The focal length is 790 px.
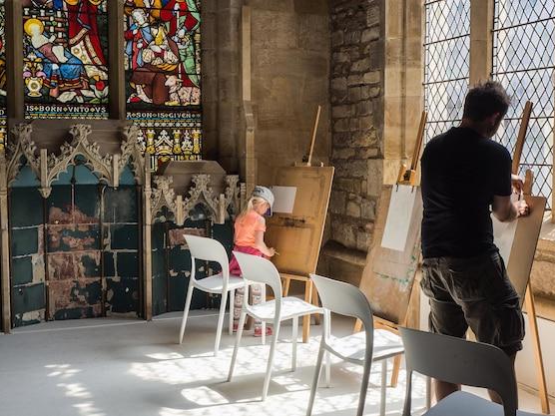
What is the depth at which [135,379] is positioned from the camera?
4850 mm

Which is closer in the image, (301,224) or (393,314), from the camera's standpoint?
(393,314)

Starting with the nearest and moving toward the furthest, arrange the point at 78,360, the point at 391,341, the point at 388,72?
the point at 391,341 < the point at 78,360 < the point at 388,72

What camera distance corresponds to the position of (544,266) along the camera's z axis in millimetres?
4617

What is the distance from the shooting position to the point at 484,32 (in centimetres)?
531

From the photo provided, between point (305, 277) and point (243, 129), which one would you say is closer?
point (305, 277)

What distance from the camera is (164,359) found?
5.31 metres

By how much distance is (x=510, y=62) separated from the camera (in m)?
5.22

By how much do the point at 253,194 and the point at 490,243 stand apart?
274cm

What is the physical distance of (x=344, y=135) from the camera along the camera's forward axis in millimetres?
7053

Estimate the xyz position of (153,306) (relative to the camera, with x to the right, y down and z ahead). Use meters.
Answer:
(-1.06, 0.84, 6.68)

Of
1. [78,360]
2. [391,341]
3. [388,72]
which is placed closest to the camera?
[391,341]

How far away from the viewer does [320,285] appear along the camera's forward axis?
3710 millimetres

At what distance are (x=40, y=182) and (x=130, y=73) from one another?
1.44m

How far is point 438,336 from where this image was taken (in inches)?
101

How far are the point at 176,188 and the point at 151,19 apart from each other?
5.36 ft

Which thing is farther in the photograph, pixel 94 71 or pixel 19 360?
pixel 94 71

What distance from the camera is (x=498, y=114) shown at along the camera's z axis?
3.27m

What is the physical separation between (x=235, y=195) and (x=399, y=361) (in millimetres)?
2624

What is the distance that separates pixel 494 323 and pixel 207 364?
7.87 feet

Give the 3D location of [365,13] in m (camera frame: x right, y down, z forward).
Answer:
(0.75, -1.65, 6.67)

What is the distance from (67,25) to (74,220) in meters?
1.77

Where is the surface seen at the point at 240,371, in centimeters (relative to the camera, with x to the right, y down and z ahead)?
(-24, 104, 500)
